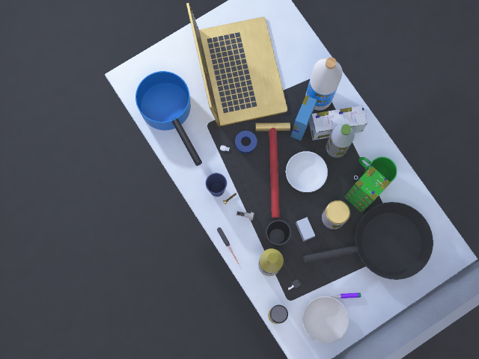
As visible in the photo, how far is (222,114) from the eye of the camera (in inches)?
91.00

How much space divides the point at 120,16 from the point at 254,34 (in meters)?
0.96

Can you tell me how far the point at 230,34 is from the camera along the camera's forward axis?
2.37 m

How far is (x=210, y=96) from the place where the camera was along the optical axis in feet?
7.02

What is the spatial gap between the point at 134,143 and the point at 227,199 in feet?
2.84

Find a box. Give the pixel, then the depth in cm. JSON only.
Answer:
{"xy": [335, 118], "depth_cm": 222.4}

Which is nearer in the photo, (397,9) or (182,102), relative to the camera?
(182,102)

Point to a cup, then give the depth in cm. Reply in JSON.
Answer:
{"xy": [216, 184], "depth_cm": 227.1}

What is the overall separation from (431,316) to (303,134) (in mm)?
766

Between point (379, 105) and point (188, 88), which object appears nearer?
point (188, 88)

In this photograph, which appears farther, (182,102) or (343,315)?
(182,102)

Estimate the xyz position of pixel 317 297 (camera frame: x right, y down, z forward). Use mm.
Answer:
(238, 358, 2171)

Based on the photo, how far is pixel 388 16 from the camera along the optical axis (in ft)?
10.22

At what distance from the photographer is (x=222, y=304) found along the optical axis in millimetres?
2852

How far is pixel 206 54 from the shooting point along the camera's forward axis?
7.725 ft

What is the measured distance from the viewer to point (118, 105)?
302.5 cm

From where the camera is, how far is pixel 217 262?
2.89 m

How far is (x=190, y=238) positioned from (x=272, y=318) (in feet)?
3.00

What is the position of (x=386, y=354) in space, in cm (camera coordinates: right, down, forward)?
(34.1, 40.5, 165.9)
